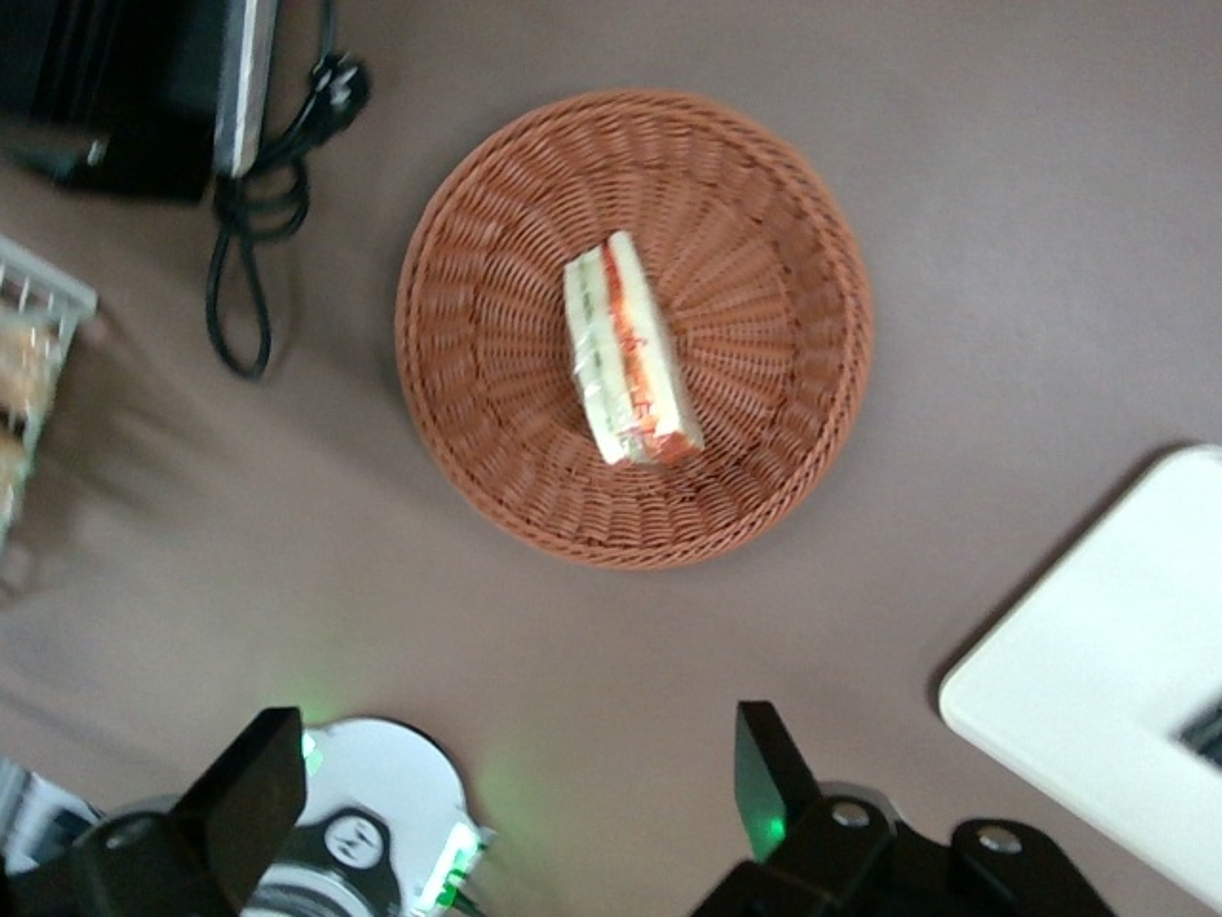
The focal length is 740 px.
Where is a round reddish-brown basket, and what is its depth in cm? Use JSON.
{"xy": [480, 449], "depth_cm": 50.6}
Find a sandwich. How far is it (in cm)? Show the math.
Position in the image: (629, 348)
Edges: (573, 370), (667, 338)
Apparent size = sqrt((667 - 573)^2 + (370 - 338)^2) = 99 px
Actual size: about 5.7 cm
Depth = focal length * actual size / apparent size = 740 * 5.7 / 99 = 42.6 cm
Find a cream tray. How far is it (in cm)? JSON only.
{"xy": [1089, 669], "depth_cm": 53.8}
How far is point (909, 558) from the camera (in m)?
0.532
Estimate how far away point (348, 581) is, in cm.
59.1
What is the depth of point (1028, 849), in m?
0.097
